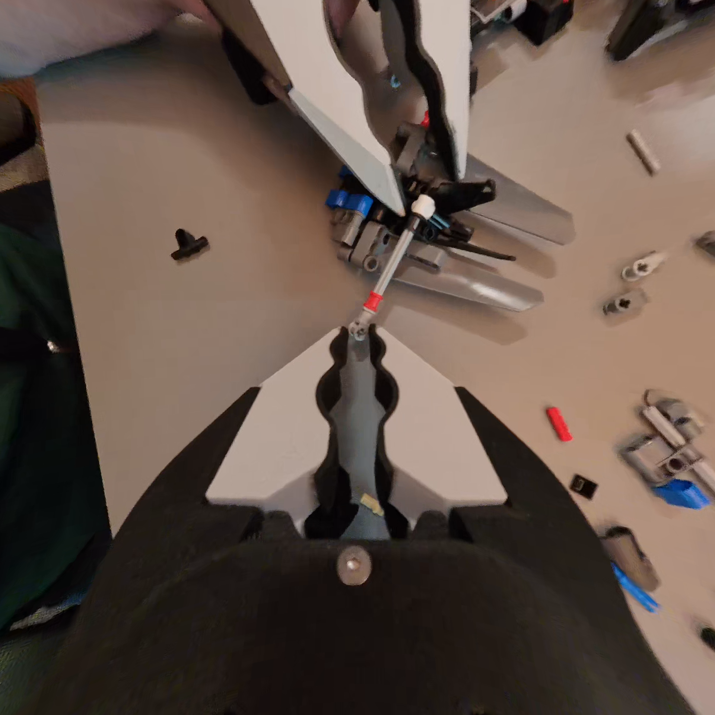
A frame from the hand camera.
How far is the surface at (294, 313) from me, looking through this camera? Use mm. -> 170 millimetres
distance camera the surface at (311, 43)
Use mm. -> 106 millimetres
Quick one: depth of the surface at (523, 15)? Use mm. -> 159 millimetres
What's the distance to the surface at (691, 566) from the camera position? Use mm. -> 123 millimetres
